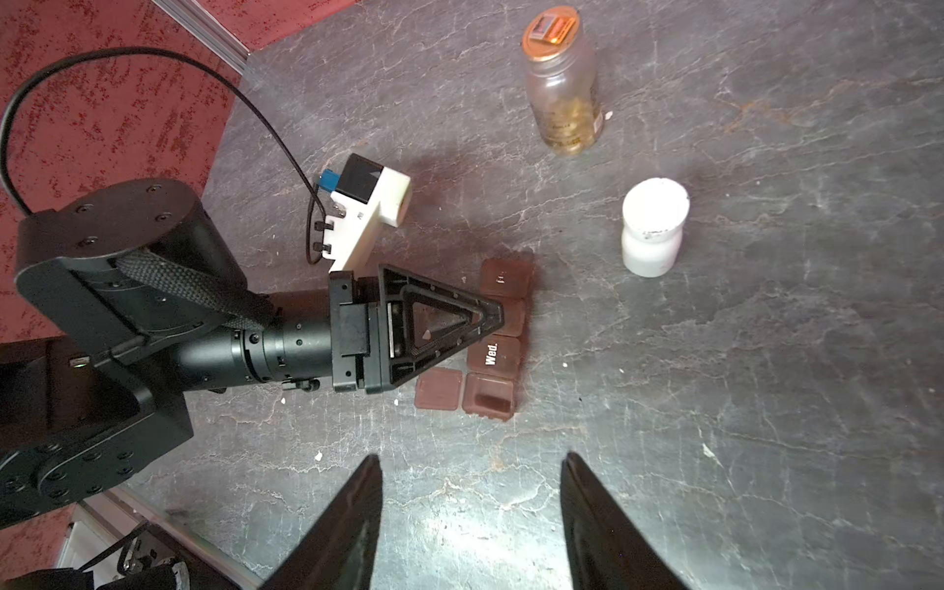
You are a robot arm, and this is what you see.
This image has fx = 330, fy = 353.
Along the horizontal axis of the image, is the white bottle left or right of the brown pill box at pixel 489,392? Right
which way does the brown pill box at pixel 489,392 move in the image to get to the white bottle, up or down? Up
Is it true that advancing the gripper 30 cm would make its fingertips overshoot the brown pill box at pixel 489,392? Yep
